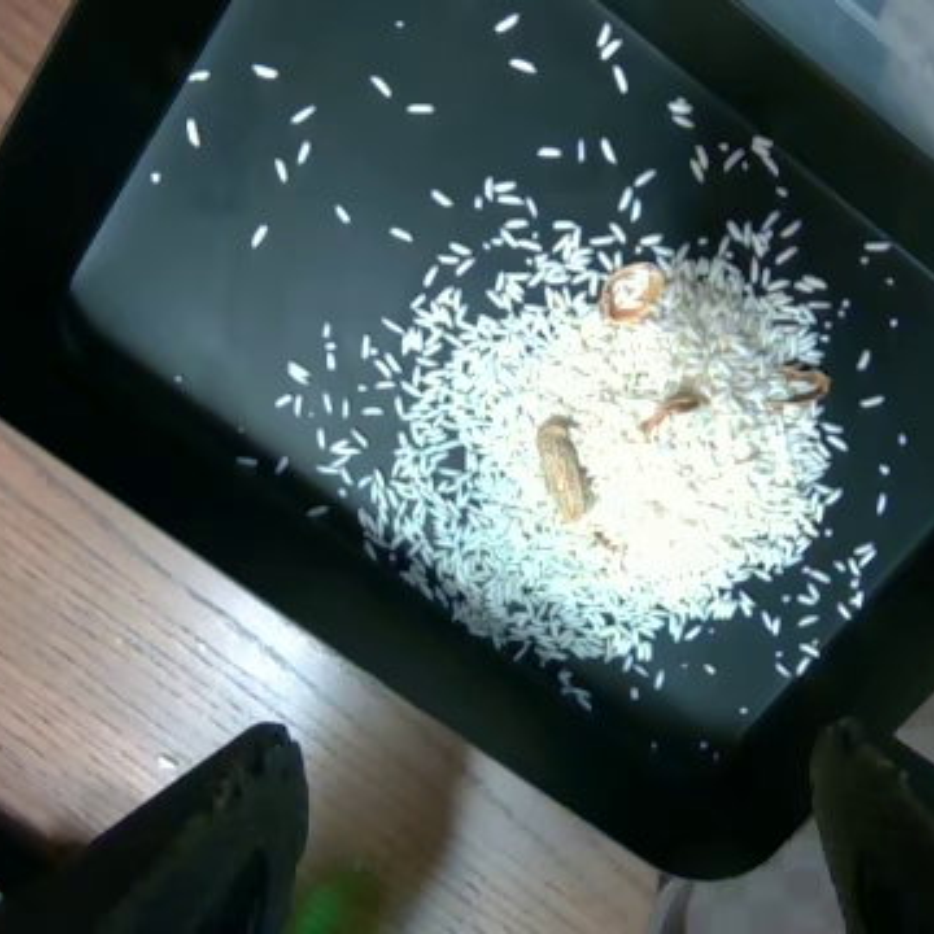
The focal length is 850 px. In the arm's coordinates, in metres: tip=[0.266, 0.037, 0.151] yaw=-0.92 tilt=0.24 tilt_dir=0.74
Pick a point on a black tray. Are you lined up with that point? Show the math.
Black tray: pixel (120, 325)
Spot straight below the gripper: (560, 472)
Offset right in the image ~ -0.130 m
Offset up in the image ~ 0.040 m
Image right, in the arm's axes = (cos(yaw), sin(yaw)) = (cos(-0.92), sin(-0.92)) = (0.606, -0.796)
Image up, in the arm's axes = (-sin(yaw), cos(yaw)) = (0.796, 0.606)
Move = offset right * image right + offset up * image up = -0.130 * (0.606, -0.796) + 0.040 * (0.796, 0.606) = (-0.047, 0.128) m
Target = tip + move = (0.266, 0.037) + (-0.047, 0.128) = (0.219, 0.165) m
Length of the move = sqrt((-0.047)**2 + 0.128**2) = 0.136 m
Lined up (within 0.02 m)? 0.136 >= 0.02, so no
